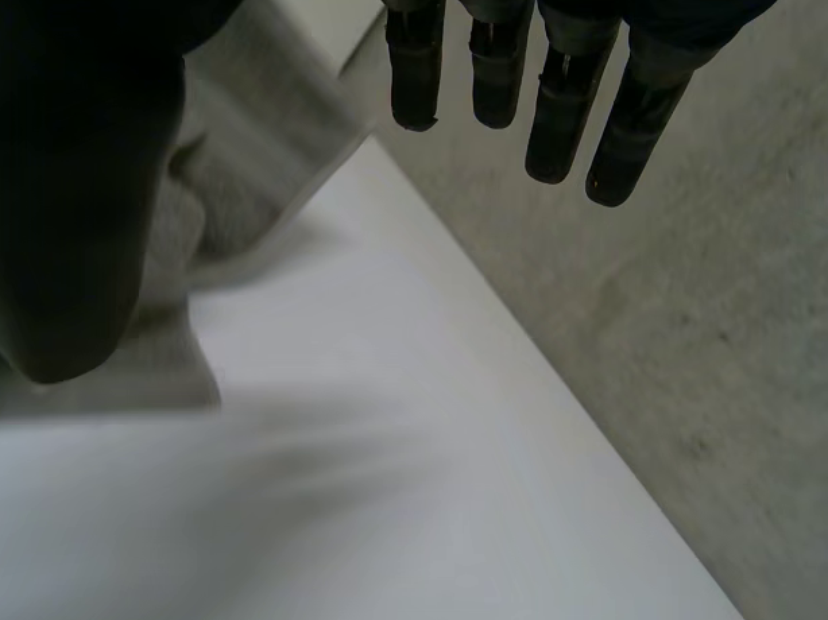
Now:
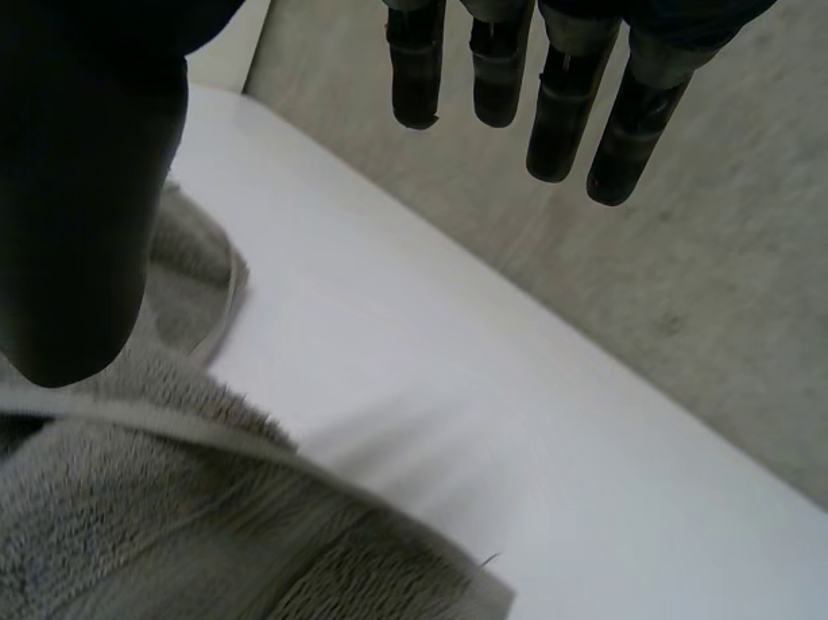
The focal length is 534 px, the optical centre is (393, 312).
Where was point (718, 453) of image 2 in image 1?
[711, 603]
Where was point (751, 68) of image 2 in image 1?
out of view
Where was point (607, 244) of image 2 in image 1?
[652, 345]
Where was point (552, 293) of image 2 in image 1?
[580, 377]
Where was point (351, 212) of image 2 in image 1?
[399, 237]
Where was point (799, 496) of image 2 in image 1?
out of view
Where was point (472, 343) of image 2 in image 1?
[485, 413]
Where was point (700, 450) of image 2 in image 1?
[693, 595]
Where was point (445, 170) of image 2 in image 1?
[506, 220]
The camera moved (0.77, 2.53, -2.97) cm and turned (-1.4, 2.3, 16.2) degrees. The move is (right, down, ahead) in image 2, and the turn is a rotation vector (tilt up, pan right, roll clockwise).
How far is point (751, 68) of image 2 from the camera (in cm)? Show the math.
Same point in image 1: out of view, so can't triangulate
Estimated depth ≈ 53.3 cm
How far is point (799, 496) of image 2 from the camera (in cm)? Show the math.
Same point in image 1: out of view, so can't triangulate
Estimated depth ≈ 55.0 cm
